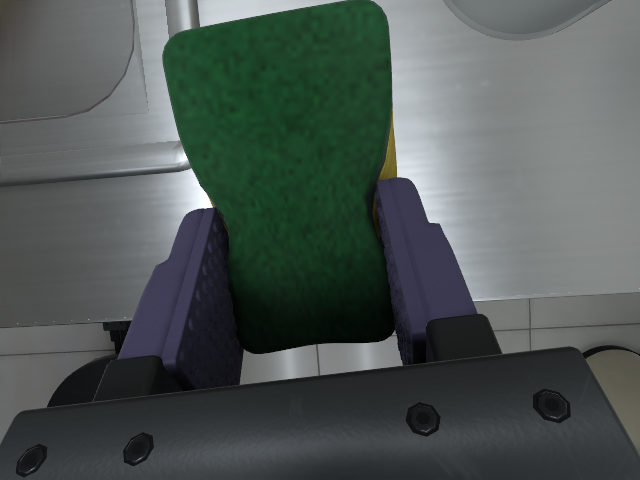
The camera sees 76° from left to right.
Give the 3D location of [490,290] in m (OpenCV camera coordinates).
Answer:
(0.100, 0.030, 0.240)

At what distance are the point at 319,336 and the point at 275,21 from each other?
90 mm

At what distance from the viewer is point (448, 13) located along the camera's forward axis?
0.224 metres

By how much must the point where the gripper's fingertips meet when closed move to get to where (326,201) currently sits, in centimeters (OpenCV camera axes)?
(0.6, -1.1, -1.4)

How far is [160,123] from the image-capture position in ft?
0.788

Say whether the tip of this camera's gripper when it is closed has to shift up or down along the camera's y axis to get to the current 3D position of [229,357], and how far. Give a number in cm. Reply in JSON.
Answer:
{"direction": "down", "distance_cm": 3.2}

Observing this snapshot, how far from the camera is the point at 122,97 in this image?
0.240 m

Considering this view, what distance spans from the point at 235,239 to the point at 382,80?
0.060 metres

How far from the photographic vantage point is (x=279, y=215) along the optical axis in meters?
0.119

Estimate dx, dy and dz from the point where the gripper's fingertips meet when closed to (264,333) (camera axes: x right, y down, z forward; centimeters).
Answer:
(-1.2, 2.8, -1.0)

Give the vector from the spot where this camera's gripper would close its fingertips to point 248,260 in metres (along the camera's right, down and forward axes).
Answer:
(-0.017, 0.006, -0.012)

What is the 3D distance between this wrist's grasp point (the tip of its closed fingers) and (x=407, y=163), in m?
0.125

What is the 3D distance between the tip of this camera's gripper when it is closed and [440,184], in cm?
13.1

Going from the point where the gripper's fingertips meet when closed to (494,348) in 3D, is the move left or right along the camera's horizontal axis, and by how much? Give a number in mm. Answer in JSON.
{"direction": "right", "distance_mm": 34}

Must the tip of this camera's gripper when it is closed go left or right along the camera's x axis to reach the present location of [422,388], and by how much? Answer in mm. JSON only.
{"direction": "right", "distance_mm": 20}

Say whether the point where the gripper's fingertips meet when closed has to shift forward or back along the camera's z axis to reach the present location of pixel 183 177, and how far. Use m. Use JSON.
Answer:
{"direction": "forward", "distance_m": 0.114}

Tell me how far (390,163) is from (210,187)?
54 mm

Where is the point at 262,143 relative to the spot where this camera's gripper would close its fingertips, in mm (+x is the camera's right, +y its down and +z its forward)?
(-12, -28, -15)

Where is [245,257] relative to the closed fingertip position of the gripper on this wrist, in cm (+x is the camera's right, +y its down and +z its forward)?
(-1.7, 0.5, -1.2)

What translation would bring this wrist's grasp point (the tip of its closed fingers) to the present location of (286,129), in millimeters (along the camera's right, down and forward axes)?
(-5, -31, -15)
